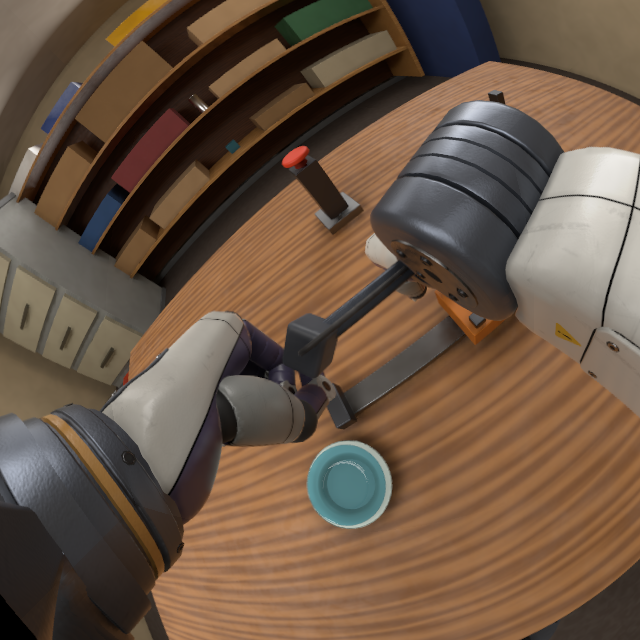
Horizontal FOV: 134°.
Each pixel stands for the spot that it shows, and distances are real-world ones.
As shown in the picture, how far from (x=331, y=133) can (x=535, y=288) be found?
3.38m

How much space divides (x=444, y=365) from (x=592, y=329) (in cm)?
30.1

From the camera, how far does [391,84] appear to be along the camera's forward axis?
103.28 inches

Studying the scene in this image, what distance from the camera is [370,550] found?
0.844 feet

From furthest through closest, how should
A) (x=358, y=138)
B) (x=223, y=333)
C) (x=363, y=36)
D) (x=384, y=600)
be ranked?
1. (x=363, y=36)
2. (x=358, y=138)
3. (x=384, y=600)
4. (x=223, y=333)

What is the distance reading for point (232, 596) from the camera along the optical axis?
297 millimetres

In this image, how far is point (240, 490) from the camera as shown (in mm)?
399

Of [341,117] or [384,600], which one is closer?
[384,600]

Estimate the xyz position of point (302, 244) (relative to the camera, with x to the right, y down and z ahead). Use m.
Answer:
(-0.039, -0.167, 0.588)

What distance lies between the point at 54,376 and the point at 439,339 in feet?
13.18

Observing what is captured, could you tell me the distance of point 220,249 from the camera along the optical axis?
0.82 meters

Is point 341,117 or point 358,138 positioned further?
point 341,117

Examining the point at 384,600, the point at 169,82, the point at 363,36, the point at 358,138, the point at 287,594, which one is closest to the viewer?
the point at 384,600

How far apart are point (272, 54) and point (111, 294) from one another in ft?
9.47

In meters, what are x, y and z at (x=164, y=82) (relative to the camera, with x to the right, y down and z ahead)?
(-1.418, -2.166, 1.519)

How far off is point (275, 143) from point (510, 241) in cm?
351.5

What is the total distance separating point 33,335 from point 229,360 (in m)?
3.43

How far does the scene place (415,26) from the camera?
1647mm

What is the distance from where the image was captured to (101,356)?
2.35 meters

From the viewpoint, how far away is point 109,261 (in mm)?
2483

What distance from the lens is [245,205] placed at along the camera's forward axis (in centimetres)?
289.1

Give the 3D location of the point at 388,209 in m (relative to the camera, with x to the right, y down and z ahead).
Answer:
(0.022, -0.036, 0.082)

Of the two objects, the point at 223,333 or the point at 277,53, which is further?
the point at 277,53
